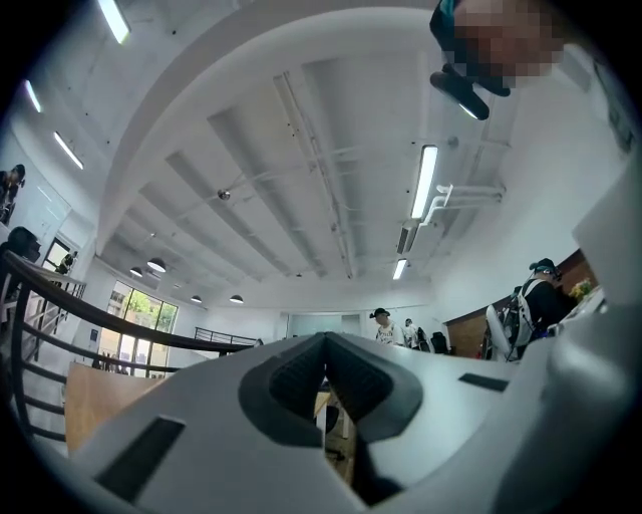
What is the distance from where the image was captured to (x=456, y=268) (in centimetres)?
299.3

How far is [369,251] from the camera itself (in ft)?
13.05

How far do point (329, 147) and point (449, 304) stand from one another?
4622 mm

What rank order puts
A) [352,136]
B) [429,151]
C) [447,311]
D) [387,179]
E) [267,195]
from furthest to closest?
1. [447,311]
2. [267,195]
3. [387,179]
4. [352,136]
5. [429,151]

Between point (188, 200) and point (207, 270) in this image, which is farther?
point (207, 270)

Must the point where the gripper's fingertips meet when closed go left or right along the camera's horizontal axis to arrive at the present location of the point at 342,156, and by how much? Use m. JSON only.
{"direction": "right", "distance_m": 0.314}

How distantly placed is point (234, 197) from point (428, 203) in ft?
11.80

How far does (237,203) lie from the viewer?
2959mm

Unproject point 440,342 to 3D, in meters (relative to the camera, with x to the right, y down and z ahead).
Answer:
(3.385, 2.392, 3.255)

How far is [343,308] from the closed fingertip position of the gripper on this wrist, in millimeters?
5104

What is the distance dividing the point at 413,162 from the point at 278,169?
2.15 metres

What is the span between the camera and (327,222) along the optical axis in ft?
10.72

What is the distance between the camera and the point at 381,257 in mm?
4183

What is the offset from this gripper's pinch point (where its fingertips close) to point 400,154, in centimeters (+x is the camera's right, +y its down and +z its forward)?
(114.9, -155.2, 166.9)

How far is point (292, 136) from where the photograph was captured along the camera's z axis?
1.66 metres

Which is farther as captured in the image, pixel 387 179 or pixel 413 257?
pixel 413 257

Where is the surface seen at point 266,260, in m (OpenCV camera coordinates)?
(-1.815, 0.088, 4.908)

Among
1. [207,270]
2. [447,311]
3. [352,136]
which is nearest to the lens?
[352,136]

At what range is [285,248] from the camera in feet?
14.52

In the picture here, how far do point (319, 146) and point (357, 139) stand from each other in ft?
1.76

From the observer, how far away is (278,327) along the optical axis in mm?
5150

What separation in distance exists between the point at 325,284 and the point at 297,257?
1490 millimetres

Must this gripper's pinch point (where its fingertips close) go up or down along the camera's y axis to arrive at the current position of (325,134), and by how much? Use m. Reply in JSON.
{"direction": "up", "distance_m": 1.718}

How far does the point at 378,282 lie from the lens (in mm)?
4937

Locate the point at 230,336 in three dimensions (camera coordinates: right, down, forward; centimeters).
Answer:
(-347.7, 304.8, 494.5)

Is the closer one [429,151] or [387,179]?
[429,151]

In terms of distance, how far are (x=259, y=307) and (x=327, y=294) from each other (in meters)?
2.66
